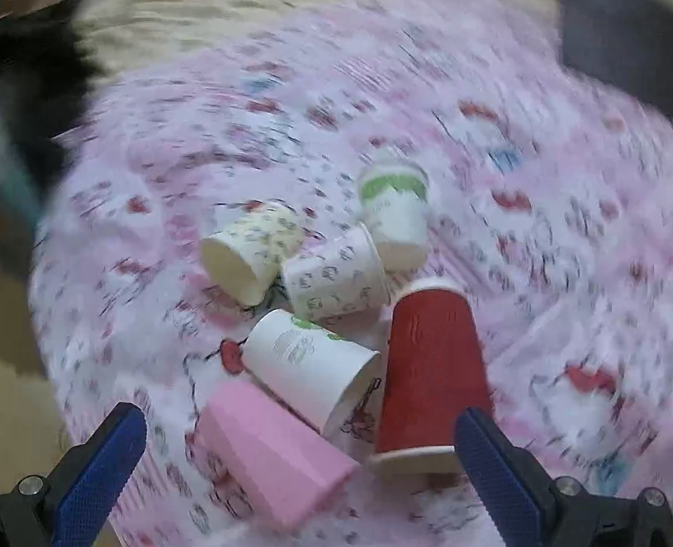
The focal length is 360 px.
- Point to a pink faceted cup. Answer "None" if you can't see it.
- (276, 462)
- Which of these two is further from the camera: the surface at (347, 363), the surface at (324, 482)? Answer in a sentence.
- Between the surface at (347, 363) and the surface at (324, 482), the more distant from the lens is the surface at (347, 363).
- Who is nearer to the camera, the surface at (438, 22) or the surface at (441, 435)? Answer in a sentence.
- For the surface at (438, 22) versus the surface at (441, 435), closer to the camera is the surface at (441, 435).
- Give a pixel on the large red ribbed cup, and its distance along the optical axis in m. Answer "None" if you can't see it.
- (430, 380), 0.210 metres
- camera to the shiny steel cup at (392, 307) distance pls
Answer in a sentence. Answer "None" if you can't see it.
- None
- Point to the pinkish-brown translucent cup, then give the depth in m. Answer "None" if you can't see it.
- None
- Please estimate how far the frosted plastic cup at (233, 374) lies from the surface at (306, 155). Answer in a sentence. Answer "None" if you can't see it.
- None
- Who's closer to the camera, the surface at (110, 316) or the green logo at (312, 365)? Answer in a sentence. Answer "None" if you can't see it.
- The surface at (110, 316) and the green logo at (312, 365) differ in depth, and the closer of them is the green logo at (312, 365).
